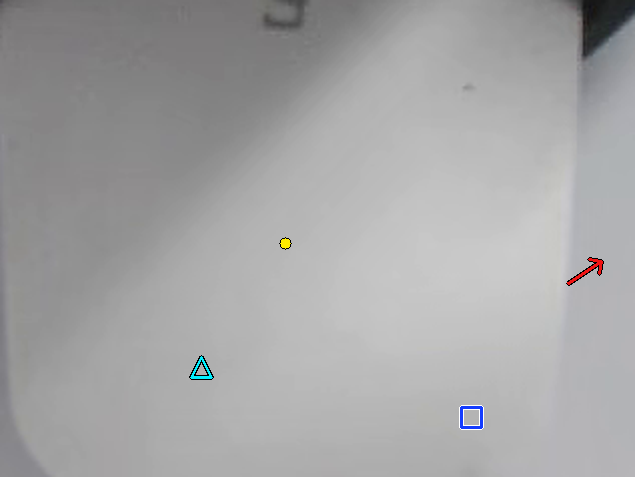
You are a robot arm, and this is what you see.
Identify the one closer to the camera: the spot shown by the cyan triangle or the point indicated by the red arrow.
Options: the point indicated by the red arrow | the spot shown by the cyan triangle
the spot shown by the cyan triangle
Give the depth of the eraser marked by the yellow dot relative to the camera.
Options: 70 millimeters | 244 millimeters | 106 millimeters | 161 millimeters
106 millimeters
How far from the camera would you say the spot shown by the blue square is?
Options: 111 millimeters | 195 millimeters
111 millimeters
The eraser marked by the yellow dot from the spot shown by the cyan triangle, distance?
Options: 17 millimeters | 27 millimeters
17 millimeters
